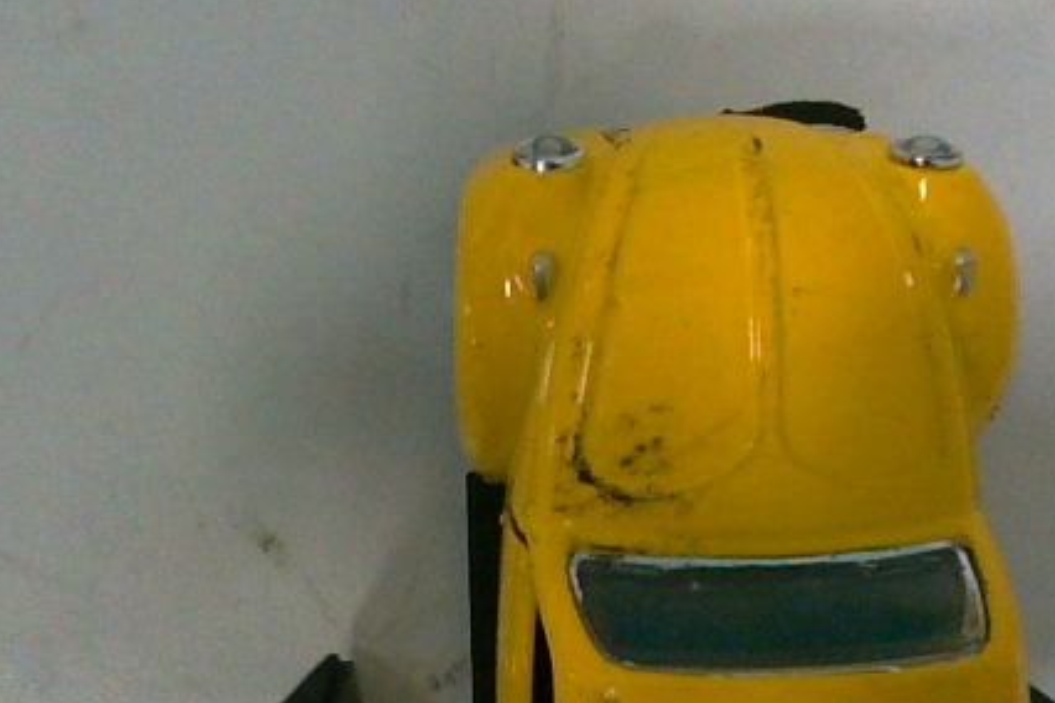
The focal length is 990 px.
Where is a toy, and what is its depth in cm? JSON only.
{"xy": [739, 330], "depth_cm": 7.4}
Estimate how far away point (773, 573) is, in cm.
7.5
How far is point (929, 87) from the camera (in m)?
0.105
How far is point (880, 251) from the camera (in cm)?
7.6
